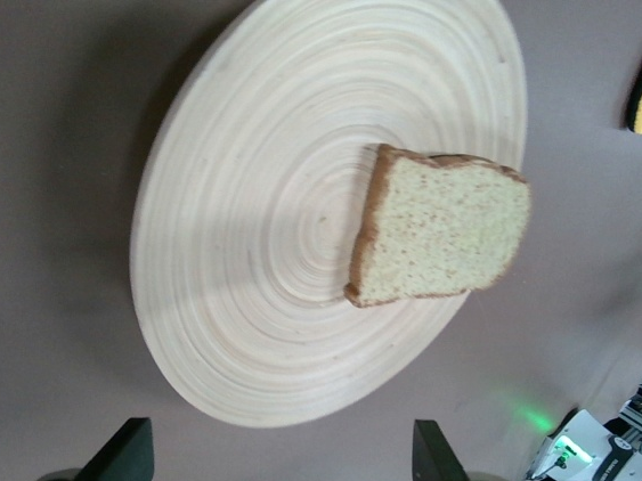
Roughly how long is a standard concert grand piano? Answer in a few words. About 2.7 metres (9 feet)
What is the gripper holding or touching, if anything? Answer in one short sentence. The gripper isn't holding anything.
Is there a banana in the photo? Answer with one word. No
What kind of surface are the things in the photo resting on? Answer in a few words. A plain, smooth grey surface
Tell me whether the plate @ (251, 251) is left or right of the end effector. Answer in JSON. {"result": "left"}
